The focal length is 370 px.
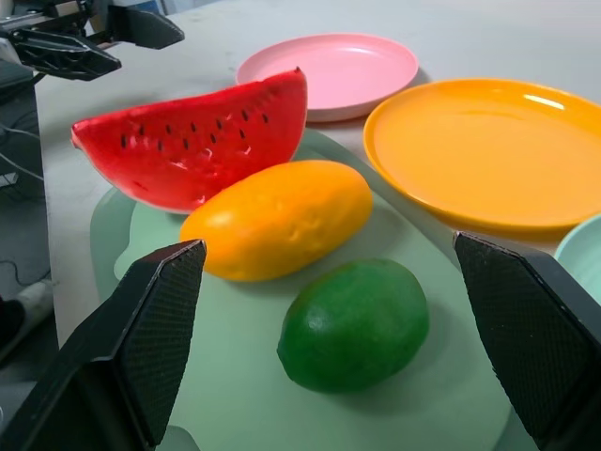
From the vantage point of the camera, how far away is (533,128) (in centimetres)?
30.0

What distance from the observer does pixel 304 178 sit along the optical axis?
0.196m

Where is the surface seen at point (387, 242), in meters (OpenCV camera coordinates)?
(0.057, 0.012, 0.231)

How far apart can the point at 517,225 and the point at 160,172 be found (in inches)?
8.49

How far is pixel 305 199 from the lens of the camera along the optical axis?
19.0 centimetres

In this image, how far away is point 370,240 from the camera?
0.234 m

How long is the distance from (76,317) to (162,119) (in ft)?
0.422

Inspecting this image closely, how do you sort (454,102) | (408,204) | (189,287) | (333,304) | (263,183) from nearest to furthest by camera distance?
(189,287) → (333,304) → (263,183) → (408,204) → (454,102)

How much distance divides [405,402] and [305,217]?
0.317 feet

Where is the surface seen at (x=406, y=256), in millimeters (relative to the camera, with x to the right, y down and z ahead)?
(66, 20, 223)

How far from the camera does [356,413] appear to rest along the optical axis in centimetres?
16.4

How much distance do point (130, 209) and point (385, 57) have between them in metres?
0.323

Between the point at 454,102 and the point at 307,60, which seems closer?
the point at 454,102

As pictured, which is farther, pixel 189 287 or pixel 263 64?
pixel 263 64

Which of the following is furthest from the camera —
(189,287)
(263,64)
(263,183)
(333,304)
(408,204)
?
(263,64)

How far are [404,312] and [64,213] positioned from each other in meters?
0.274

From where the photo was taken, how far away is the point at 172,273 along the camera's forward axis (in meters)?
0.077

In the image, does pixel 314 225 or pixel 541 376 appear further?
pixel 314 225

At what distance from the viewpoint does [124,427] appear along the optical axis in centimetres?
6.0

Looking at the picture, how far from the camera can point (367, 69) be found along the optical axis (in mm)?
408

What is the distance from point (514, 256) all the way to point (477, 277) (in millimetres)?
16

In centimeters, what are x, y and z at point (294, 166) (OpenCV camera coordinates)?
(-0.1, -3.1, 20.2)

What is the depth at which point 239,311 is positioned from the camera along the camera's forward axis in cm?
20.7
